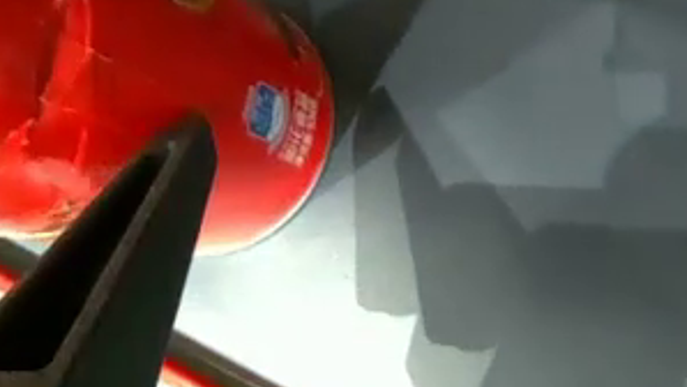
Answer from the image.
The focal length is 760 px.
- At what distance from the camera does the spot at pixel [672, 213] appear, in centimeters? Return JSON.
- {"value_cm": 17.6}
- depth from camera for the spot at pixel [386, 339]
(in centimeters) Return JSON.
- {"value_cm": 19.3}
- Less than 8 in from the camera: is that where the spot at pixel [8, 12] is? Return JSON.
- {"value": true}
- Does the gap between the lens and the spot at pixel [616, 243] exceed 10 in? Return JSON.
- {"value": false}
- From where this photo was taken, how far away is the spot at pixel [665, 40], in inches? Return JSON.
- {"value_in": 7.2}
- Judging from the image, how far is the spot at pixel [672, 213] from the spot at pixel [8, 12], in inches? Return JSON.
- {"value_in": 5.8}
